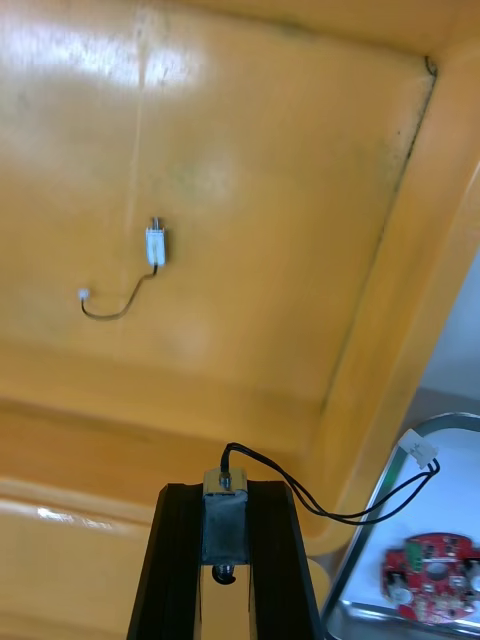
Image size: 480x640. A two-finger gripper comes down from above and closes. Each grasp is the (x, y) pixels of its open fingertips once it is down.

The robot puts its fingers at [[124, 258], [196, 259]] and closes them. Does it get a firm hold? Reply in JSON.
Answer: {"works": true}

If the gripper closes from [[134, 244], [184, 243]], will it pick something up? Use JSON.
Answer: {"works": true}

